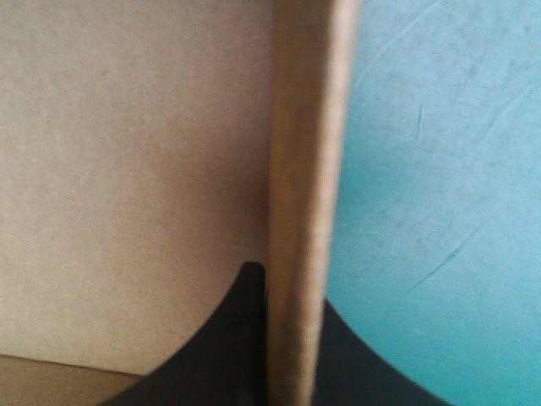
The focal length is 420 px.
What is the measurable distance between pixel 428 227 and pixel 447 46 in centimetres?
6.4

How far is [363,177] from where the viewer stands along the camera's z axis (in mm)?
153

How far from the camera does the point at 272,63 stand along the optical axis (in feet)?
0.470

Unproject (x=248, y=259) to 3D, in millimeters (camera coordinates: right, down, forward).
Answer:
(-8, 30, 163)

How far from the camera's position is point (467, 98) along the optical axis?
0.142m

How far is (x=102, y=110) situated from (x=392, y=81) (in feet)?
0.335

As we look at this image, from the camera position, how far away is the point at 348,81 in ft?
0.472

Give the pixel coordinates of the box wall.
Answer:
(304, 169)

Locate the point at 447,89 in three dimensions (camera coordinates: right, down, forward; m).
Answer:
(0.060, -0.032, 0.142)

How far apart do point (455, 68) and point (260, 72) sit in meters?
0.065

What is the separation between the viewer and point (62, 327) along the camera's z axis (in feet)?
0.583

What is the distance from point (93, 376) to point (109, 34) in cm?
14.0

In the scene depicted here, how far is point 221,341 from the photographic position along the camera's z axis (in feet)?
0.257

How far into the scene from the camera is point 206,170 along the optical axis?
154mm

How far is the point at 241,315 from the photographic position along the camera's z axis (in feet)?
0.289
